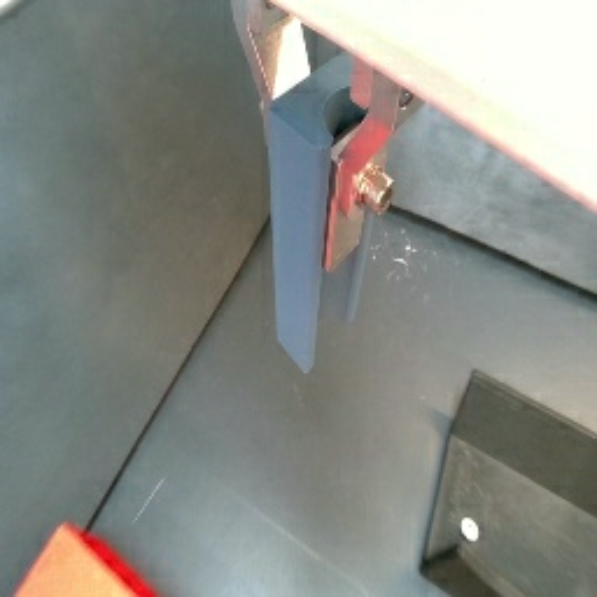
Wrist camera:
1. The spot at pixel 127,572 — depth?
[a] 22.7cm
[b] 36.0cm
[a]
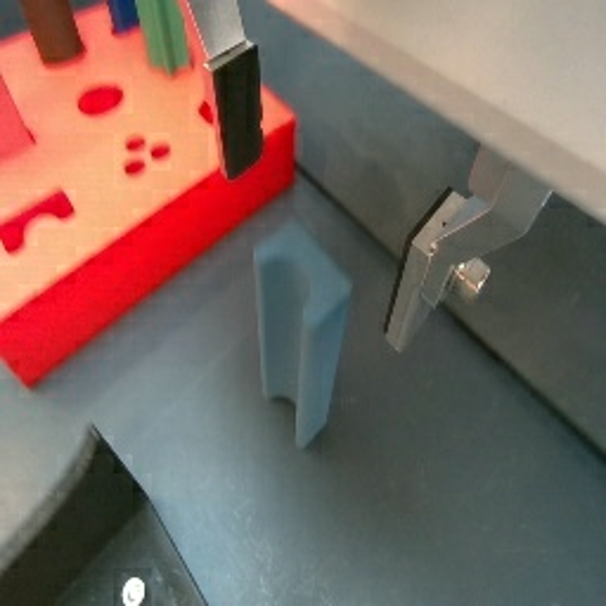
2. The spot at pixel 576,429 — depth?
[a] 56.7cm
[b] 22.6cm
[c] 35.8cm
[b]
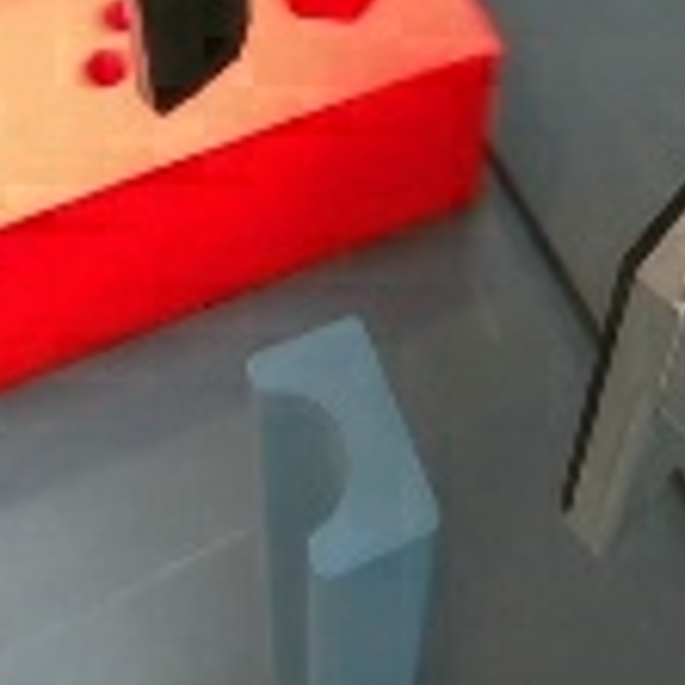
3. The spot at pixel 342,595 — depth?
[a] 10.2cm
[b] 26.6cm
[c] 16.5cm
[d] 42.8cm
[c]
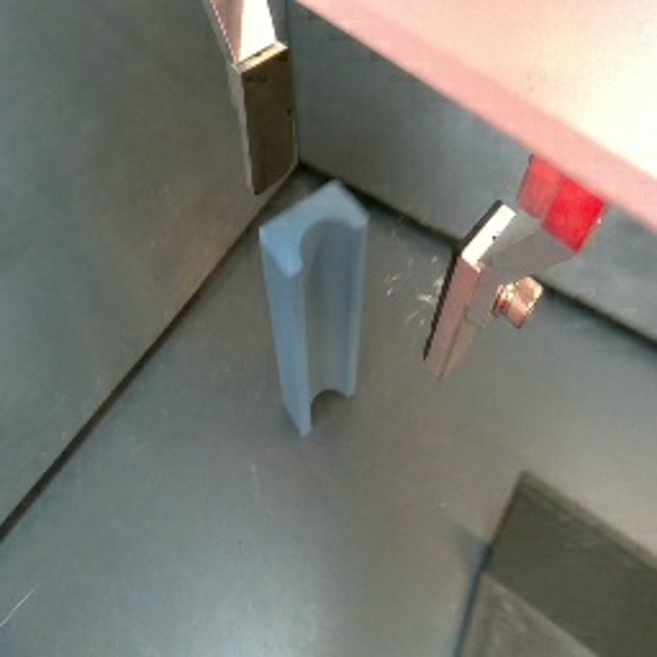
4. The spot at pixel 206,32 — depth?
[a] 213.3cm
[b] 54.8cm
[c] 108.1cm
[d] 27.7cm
[d]
